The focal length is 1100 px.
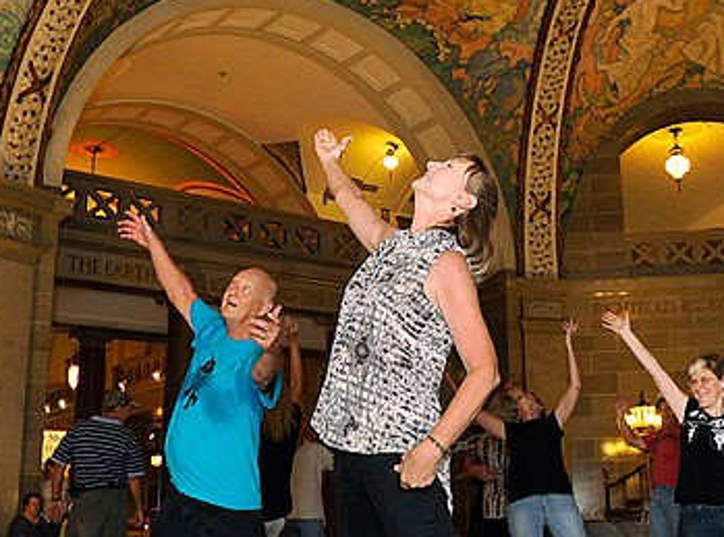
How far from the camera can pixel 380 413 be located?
2578 mm

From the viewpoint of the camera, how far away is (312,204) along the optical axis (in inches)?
689

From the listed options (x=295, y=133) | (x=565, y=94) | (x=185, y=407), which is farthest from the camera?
(x=295, y=133)

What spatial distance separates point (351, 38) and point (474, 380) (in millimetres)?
11589

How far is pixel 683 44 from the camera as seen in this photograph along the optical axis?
45.6 ft

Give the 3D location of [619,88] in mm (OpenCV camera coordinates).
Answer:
(3419, -2414, 14283)

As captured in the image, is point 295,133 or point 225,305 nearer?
point 225,305

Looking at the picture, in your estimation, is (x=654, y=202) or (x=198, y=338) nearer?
(x=198, y=338)

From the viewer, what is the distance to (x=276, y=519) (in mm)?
6511

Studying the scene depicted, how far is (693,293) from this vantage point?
1406 cm

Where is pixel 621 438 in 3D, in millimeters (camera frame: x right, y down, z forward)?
(3316, 2188, 13723)

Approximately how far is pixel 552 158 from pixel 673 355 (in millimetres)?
3046

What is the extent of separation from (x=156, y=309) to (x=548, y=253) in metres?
5.01

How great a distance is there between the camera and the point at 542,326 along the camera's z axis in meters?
14.1

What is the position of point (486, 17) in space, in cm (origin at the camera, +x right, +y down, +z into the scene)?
(153, -307, 1336)

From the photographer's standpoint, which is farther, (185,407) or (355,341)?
(185,407)

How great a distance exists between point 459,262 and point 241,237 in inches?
472

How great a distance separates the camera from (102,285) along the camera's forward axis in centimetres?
1327

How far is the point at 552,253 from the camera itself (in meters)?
14.3

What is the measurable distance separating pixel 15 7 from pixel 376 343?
9.01m

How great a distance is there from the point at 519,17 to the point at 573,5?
26.8 inches

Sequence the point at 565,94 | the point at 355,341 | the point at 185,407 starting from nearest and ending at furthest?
the point at 355,341 → the point at 185,407 → the point at 565,94

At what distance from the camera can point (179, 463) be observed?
11.8 feet
